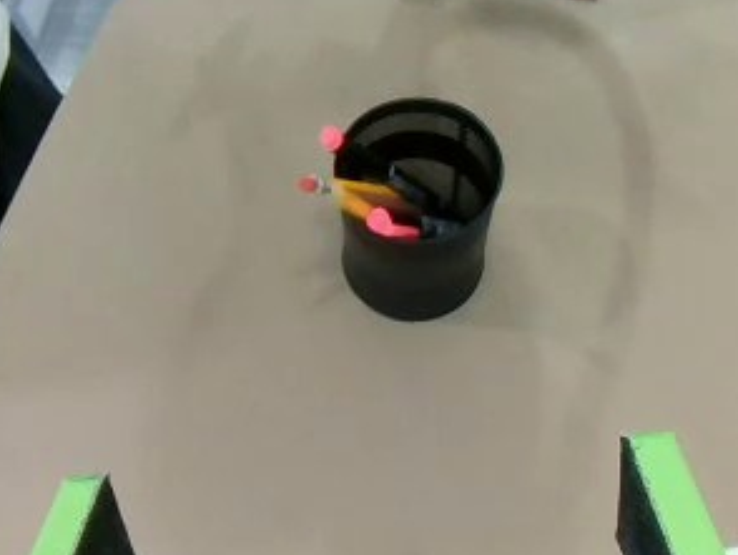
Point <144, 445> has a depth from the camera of 48 cm.
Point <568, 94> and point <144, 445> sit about 34 cm from each other.
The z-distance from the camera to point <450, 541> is 46 cm.
